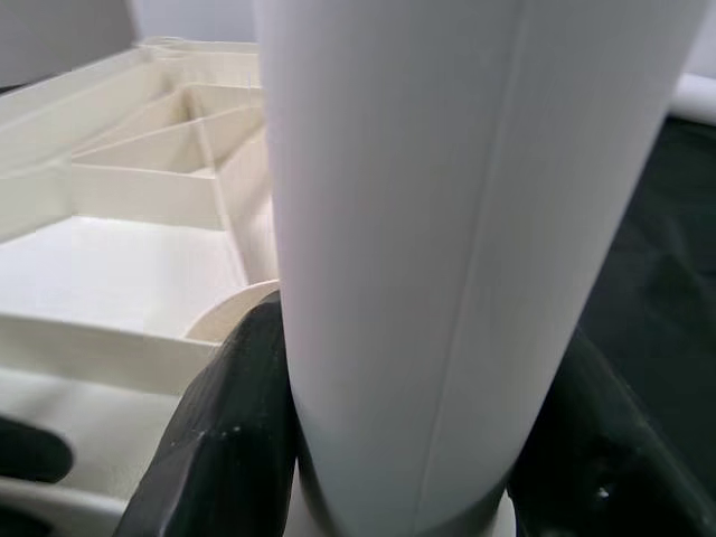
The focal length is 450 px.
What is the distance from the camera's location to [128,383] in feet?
0.548

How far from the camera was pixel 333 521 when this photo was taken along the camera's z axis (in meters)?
0.066

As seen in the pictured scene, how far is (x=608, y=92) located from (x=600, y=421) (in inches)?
1.51

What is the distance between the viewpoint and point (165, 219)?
25.0 centimetres

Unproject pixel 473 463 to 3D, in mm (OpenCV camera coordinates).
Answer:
(15, 26, 58)

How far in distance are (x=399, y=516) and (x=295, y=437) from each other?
18mm

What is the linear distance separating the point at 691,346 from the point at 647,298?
0.036 metres

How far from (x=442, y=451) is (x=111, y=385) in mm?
154

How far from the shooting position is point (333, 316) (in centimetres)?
5.3

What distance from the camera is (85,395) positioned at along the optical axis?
16.6cm

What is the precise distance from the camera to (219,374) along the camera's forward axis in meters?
0.061

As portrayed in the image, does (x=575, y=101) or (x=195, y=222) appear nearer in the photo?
(x=575, y=101)

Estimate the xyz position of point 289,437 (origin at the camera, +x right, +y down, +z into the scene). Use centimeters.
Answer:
(-0.9, 2.3, 6.0)

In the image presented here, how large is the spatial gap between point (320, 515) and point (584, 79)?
0.066 metres

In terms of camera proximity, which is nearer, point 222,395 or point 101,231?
point 222,395

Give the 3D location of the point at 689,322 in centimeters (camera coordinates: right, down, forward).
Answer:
(17.2, 3.0, 23.2)

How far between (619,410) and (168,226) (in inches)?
9.50

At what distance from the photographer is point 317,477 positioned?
63 mm

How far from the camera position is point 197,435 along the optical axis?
2.15 inches

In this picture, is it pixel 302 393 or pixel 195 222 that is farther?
pixel 195 222

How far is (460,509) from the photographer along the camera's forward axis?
0.062m
